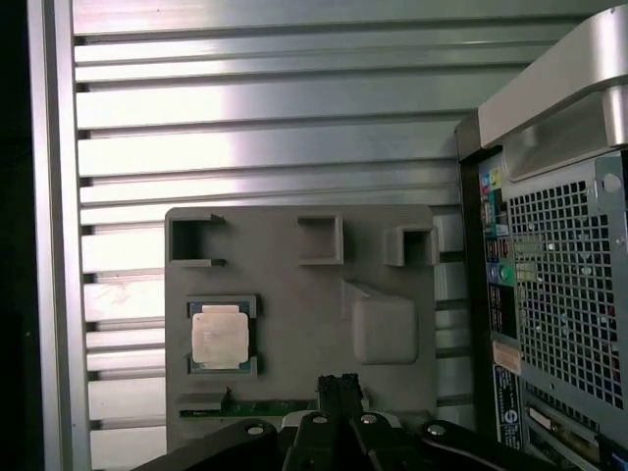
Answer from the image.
I want to know how far the spot at pixel column 437, row 415 is from the camera. Give it in mm.
319 millimeters.

How far does the camera sit from the green memory stick near column 260, row 408? Give it in mm.
301 millimeters.

What's the depth to the spot at pixel column 556, row 152? Give it in mm.
217 millimeters.

Tell me which of the spot at pixel column 508, row 225 and the spot at pixel column 122, row 61 is more distant from the lens.
The spot at pixel column 122, row 61.

Length of the straight line joining the green memory stick near column 260, row 408 and the spot at pixel column 437, row 415? Give it in mm.
145 millimeters.

